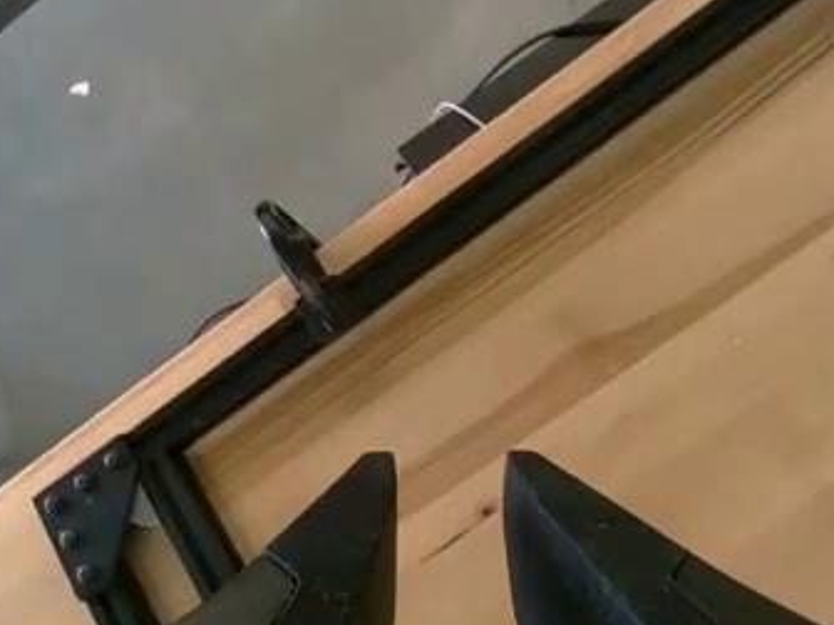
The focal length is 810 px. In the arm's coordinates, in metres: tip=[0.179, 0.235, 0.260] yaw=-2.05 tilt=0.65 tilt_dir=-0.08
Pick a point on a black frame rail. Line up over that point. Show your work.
Black frame rail: pixel (338, 298)
Where the gripper would land: (582, 534)
Offset right in the image ~ -0.107 m
Offset up in the image ~ 0.111 m
Image right, in the arm's axes = (cos(yaw), sin(yaw)) = (cos(-2.05), sin(-2.05)) = (-0.461, -0.887)
Image up, in the arm's axes = (-sin(yaw), cos(yaw)) = (0.887, -0.461)
Move = offset right * image right + offset up * image up = -0.107 * (-0.461, -0.887) + 0.111 * (0.887, -0.461) = (0.148, 0.044) m
Goal = tip + move = (0.179, 0.235) + (0.148, 0.044) = (0.327, 0.279) m
Distance to move = sqrt(0.148**2 + 0.044**2) = 0.154 m
Lined up before the move (within 0.02 m)? 0.154 >= 0.02, so no
